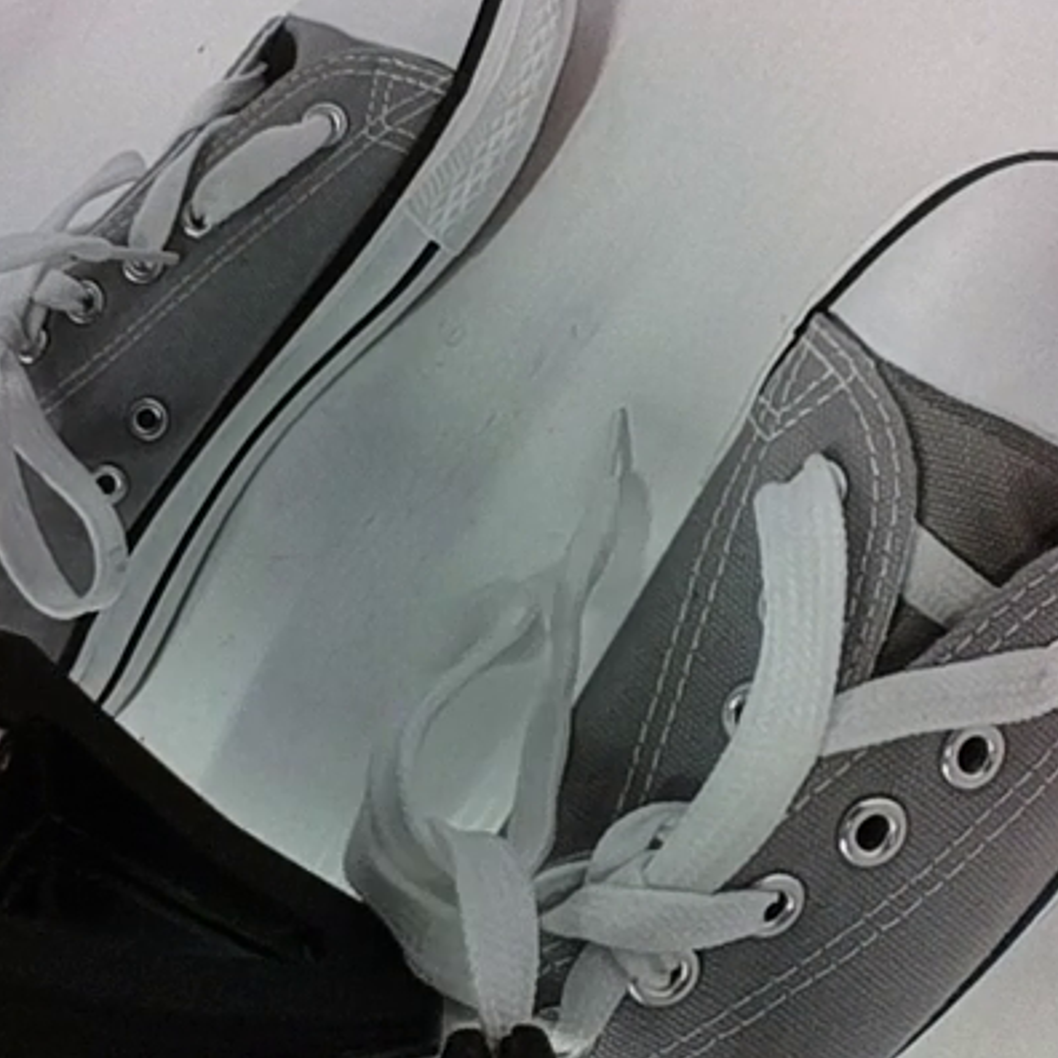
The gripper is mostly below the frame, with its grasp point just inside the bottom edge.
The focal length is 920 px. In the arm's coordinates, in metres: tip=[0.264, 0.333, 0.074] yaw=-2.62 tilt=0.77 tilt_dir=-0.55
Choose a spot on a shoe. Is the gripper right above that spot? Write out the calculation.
Shoe: at (904, 666)
Going straight down, the gripper lands at: (584, 1014)
Error right in the picture ≈ 0.042 m
Error up in the picture ≈ 0.044 m
Picture right, in the arm's axes = (cos(yaw), sin(yaw)) = (cos(-2.62), sin(-2.62)) = (-0.867, -0.498)
Picture up, in the arm's axes = (-sin(yaw), cos(yaw)) = (0.498, -0.867)
Move = error right × picture right + error up × picture up = 0.042 × (-0.867, -0.498) + 0.044 × (0.498, -0.867) = (-0.015, -0.059) m
Target = tip + move = (0.264, 0.333) + (-0.015, -0.059) = (0.249, 0.274) m
Distance to move = √((-0.015)² + (-0.059)²) = 0.061 m
Lined up (within 0.02 m)? 0.061 ≥ 0.02, so no
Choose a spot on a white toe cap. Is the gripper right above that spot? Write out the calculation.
White toe cap: at (1045, 297)
Going straight down, the gripper lands at: (584, 1014)
Error right in the picture ≈ 0.069 m
Error up in the picture ≈ 0.094 m
Picture right, in the arm's axes = (cos(yaw), sin(yaw)) = (cos(-2.62), sin(-2.62)) = (-0.867, -0.498)
Picture up, in the arm's axes = (-sin(yaw), cos(yaw)) = (0.498, -0.867)
Move = error right × picture right + error up × picture up = 0.069 × (-0.867, -0.498) + 0.094 × (0.498, -0.867) = (-0.013, -0.116) m
Target = tip + move = (0.264, 0.333) + (-0.013, -0.116) = (0.251, 0.217) m
Distance to move = √((-0.013)² + (-0.116)²) = 0.117 m
Lined up (within 0.02 m)? 0.117 ≥ 0.02, so no
